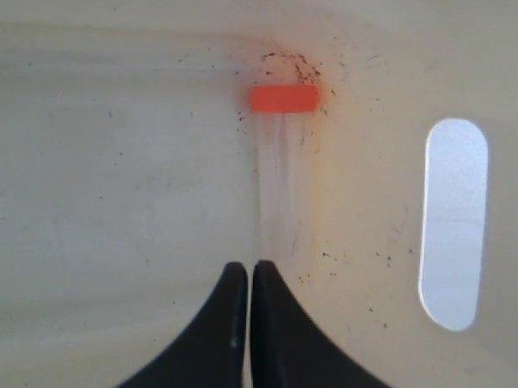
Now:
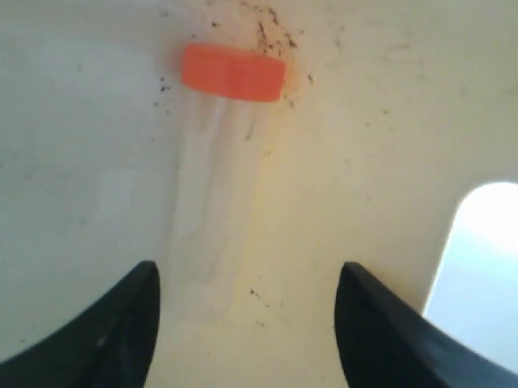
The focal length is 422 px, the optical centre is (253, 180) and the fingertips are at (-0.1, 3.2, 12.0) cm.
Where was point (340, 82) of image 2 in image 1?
[349, 88]
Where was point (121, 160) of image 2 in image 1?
[220, 169]
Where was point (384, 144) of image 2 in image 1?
[382, 119]
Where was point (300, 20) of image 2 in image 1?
[318, 57]
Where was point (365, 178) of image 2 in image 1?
[376, 145]
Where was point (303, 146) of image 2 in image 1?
[337, 137]
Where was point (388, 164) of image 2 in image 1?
[386, 131]
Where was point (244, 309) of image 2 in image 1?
[321, 268]
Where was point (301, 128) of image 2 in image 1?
[334, 126]
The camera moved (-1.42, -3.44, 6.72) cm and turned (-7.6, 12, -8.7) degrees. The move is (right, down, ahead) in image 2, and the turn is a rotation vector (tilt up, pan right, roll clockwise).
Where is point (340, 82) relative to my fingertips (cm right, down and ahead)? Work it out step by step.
In image 1: (349, 88)
Lens distortion: small
With the camera's turn undone = (349, 88) rotated by (7.6, -12, 8.7) degrees = (278, 40)
Disparity in x = 278 - 340 = -62 px
Pixels from centre = 278 - 253 = 25 px
Depth = (focal length * move right - pixels from centre * move ahead) / disparity = (422 * (-1.42) - 25 * 6.72) / (-62) = (-599.24 - 168) / (-62) = -767.24 / (-62) = 12.4 cm
Right of the camera = (x - centre x) * depth / focal length = (340 - 253) * 12.4 / 422 = 2.6 cm
Down from the camera = (y - centre y) * depth / focal length = (82 - 180) * 12.4 / 422 = -2.9 cm
From the fingertips = (right, down, depth) - fingertips = (2.6, -2.9, 12.4) - (-0.1, 3.2, 12.0) = (2.7, -6.1, 0.4) cm
Would closing now pinch that exact spot? no
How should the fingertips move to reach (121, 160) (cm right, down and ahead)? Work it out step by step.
In image 1: (220, 169)
Lens distortion: small
With the camera's turn undone = (220, 169) rotated by (7.6, -12, 8.7) degrees = (134, 99)
Disparity in y = 99 - 160 = -61 px
Pixels from centre = 99 - 180 = -81 px
Depth = (focal length * move down - pixels from centre * move ahead) / disparity = (422 * (-3.44) - (-81) * 6.72) / (-61) = (-1451.68 - (-544.32)) / (-61) = -907.36 / (-61) = 14.9 cm
Right of the camera = (x - centre x) * depth / focal length = (121 - 253) * 14.9 / 422 = -4.7 cm
Down from the camera = (y - centre y) * depth / focal length = (160 - 180) * 14.9 / 422 = -0.7 cm
From the fingertips = (right, down, depth) - fingertips = (-4.7, -0.7, 14.9) - (-0.1, 3.2, 12.0) = (-4.6, -3.9, 2.9) cm
Would closing now pinch that exact spot? no
